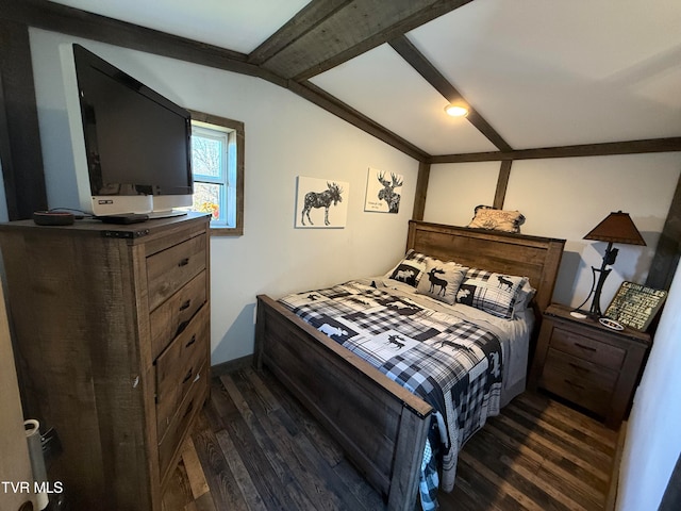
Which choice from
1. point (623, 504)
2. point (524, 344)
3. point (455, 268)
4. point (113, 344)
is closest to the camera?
point (113, 344)

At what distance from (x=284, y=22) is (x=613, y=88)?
1.90m

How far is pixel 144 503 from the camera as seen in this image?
3.49ft

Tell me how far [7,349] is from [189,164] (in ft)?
4.02

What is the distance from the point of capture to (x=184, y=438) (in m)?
1.46

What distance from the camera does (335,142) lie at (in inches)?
98.7

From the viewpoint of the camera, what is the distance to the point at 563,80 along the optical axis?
1.55 metres

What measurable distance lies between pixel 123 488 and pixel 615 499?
7.47 ft

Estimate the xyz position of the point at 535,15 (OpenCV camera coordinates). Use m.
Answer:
(0.85, -1.04, 1.16)

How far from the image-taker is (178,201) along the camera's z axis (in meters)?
1.44

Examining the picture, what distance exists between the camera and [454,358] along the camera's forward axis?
61.1 inches

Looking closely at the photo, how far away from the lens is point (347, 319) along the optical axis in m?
1.92

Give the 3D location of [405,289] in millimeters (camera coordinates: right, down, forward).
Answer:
(683, 350, 2793)

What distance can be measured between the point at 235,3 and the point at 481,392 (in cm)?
253

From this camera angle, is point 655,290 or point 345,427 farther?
point 655,290

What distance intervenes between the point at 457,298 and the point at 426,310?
432mm

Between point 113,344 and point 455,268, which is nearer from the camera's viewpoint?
point 113,344

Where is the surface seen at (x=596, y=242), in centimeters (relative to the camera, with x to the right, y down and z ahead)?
(225, -12, 236)

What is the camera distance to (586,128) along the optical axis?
2064mm

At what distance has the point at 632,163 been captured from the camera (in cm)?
218

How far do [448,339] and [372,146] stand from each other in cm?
204

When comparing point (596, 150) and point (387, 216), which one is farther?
point (387, 216)

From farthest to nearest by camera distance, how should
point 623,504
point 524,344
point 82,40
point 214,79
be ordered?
point 524,344, point 214,79, point 82,40, point 623,504
